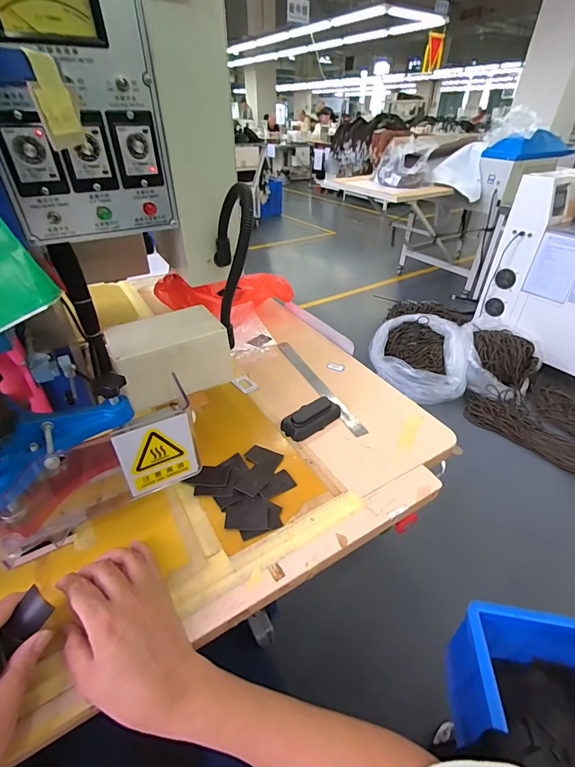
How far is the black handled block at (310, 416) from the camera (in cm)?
61.3
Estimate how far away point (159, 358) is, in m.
0.49
